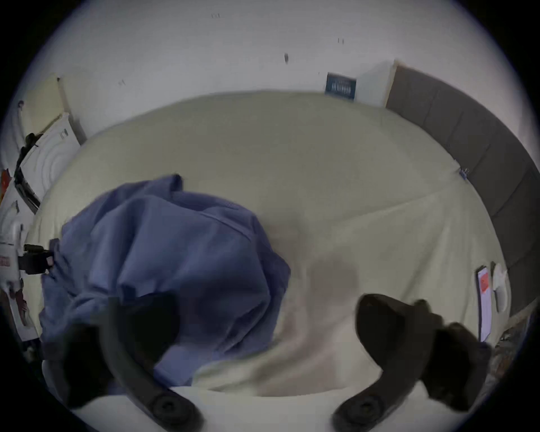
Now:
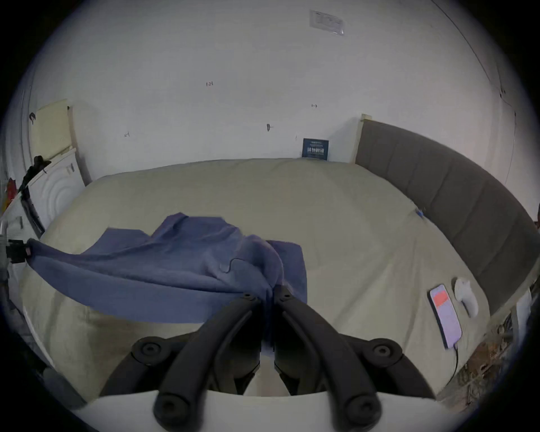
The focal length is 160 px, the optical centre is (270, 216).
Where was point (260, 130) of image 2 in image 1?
[277, 62]
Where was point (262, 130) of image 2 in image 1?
[279, 63]
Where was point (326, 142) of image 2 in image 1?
[354, 82]
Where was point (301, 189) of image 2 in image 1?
[332, 119]
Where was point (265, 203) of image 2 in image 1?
[286, 128]
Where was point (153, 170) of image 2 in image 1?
[150, 116]
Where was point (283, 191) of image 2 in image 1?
[309, 119]
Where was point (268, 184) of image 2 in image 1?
[288, 111]
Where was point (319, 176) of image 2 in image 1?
[351, 112]
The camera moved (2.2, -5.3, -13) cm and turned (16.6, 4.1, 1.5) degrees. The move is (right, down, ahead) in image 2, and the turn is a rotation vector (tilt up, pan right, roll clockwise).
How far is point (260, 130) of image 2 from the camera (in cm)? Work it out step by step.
Same point in image 1: (277, 62)
Lens distortion: too large to triangulate
Depth ≈ 85.5 cm
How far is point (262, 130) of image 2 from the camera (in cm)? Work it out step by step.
Same point in image 1: (279, 63)
Lens distortion: too large to triangulate
Depth ≈ 85.8 cm
